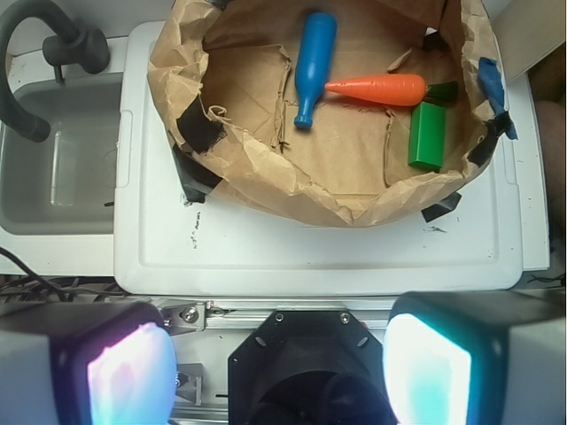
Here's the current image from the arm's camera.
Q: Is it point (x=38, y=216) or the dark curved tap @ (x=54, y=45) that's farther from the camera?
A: point (x=38, y=216)
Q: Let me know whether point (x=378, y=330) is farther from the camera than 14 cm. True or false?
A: true
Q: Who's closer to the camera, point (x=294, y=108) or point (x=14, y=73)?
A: point (x=294, y=108)
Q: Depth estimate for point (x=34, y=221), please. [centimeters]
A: ~32.5 cm
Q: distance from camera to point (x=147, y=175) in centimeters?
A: ~30.0 cm
